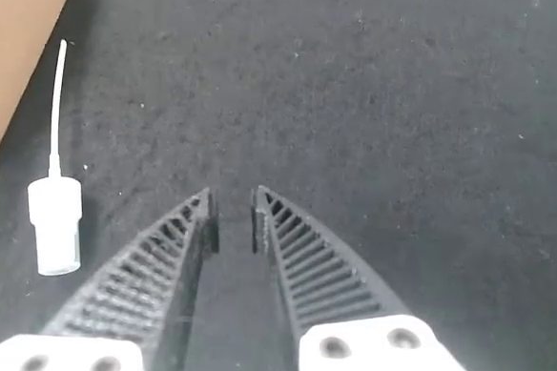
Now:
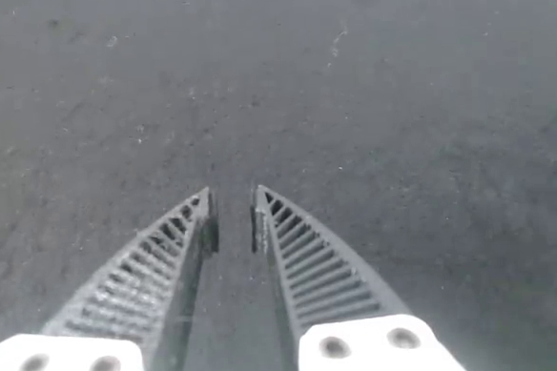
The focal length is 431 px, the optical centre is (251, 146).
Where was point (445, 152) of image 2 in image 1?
out of view
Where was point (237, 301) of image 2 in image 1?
[381, 247]
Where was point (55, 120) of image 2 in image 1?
[211, 14]
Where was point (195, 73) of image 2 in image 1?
out of view
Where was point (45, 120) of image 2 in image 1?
[200, 12]
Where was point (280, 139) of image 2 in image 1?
[456, 89]
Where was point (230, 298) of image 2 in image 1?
[374, 241]
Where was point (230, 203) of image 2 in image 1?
[387, 145]
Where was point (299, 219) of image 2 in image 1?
on the gripper
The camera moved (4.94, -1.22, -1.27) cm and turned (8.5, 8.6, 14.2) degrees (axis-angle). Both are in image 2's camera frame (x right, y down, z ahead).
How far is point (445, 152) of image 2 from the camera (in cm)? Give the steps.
In image 1: out of view, so can't triangulate
Depth ≈ 24.3 cm
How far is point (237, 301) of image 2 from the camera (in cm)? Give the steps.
In image 1: (381, 247)
Lens distortion: small
Without the rotation = (381, 247) rotated by (-8.5, -8.6, -14.2) degrees = (346, 284)
Disparity in x = 346 - 237 = 109 px
Pixels from centre = 346 - 251 = 95 px
Depth = (focal length * move right - pixels from centre * move ahead) / disparity = (431 * 4.94 - 95 * (-1.27)) / 109 = (2129.14 - (-120.65)) / 109 = 2249.79 / 109 = 20.6 cm
